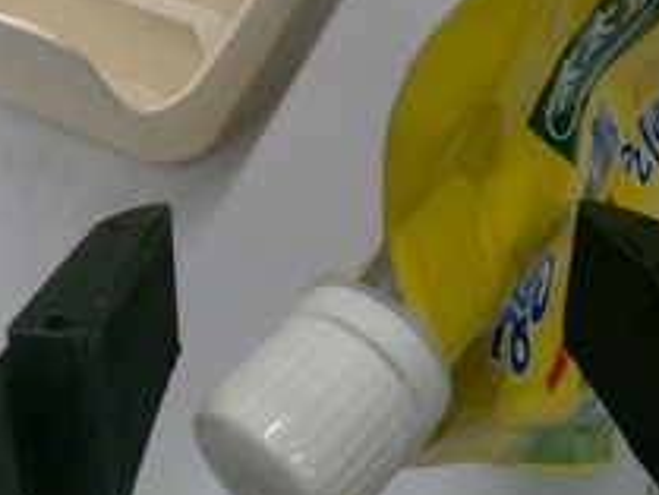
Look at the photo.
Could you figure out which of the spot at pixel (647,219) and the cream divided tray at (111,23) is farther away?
The cream divided tray at (111,23) is farther.
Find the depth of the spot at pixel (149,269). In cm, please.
Its depth is about 8.7 cm.
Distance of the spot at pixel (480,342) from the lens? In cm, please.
Around 11.4 cm.
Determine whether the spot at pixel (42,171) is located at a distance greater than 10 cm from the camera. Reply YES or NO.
YES.
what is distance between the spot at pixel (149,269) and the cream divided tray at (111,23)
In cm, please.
roughly 19.7 cm
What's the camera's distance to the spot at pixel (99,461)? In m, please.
Roughly 0.072 m from the viewpoint.
